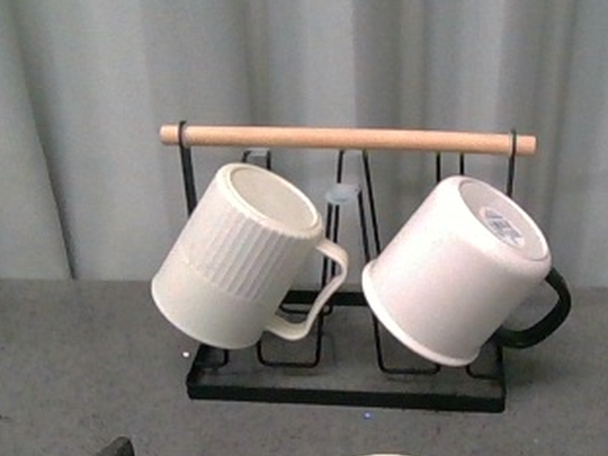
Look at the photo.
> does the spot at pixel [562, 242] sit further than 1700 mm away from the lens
No
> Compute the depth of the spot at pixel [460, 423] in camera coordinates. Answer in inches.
The depth is 20.4 in.
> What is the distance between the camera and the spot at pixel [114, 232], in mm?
I'd estimate 712 mm.
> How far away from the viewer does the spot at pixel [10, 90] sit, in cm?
Close to 64.7 cm.
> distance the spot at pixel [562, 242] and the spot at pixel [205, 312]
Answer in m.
About 0.364 m, straight-line.
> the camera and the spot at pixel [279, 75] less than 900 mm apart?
Yes
